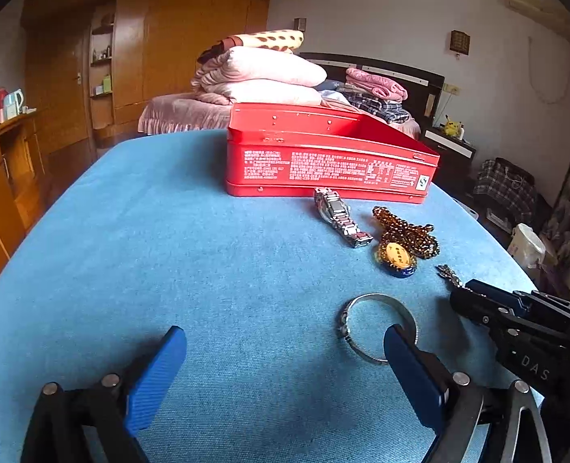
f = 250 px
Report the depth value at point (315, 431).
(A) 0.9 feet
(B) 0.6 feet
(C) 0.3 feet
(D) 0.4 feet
(C) 0.3 feet
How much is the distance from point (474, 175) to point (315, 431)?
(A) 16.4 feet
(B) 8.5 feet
(B) 8.5 feet
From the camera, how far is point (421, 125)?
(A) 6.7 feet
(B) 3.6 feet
(A) 6.7 feet
